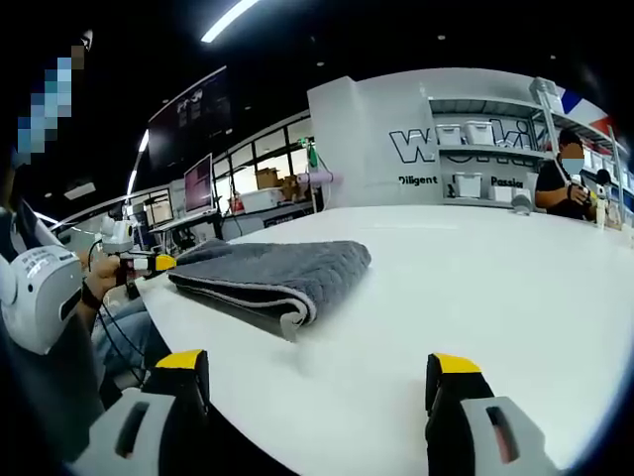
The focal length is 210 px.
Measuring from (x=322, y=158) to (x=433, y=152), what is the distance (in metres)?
1.547

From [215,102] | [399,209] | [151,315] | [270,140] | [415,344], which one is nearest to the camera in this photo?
[415,344]

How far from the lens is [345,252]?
27.9 centimetres

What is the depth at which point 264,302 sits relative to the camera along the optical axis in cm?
20.4

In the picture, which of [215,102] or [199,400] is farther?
[215,102]

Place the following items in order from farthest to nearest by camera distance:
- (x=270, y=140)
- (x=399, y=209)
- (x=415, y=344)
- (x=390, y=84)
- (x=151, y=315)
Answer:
(x=270, y=140) → (x=390, y=84) → (x=399, y=209) → (x=151, y=315) → (x=415, y=344)

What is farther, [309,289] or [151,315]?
[151,315]

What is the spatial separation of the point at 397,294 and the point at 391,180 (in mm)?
2682

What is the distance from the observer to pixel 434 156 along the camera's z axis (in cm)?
211.9

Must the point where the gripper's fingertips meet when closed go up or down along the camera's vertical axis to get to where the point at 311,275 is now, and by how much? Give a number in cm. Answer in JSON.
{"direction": "up", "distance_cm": 3.4}

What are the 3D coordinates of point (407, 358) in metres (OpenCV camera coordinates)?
(0.070, 0.081, 0.140)

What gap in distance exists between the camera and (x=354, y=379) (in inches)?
5.18

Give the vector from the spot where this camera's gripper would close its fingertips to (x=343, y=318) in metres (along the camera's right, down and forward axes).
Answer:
(0.014, 0.010, 0.082)

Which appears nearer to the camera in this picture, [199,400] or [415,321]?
[199,400]

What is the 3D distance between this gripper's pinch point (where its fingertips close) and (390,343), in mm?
63

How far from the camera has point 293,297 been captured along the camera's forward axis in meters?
0.189

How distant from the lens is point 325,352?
0.165 metres

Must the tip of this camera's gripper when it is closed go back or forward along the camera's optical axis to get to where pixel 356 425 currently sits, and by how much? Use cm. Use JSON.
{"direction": "back", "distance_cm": 3.4}

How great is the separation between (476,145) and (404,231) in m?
1.773

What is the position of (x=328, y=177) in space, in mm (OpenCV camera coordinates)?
(121, -987, 2502)

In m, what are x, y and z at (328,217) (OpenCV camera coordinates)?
(0.044, -0.174, 0.953)

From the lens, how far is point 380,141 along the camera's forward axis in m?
2.418

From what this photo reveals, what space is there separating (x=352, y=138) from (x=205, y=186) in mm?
2349

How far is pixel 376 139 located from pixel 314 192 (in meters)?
1.147

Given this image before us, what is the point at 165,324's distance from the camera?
224mm

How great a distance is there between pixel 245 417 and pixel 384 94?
3205 millimetres

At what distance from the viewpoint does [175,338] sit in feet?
0.637
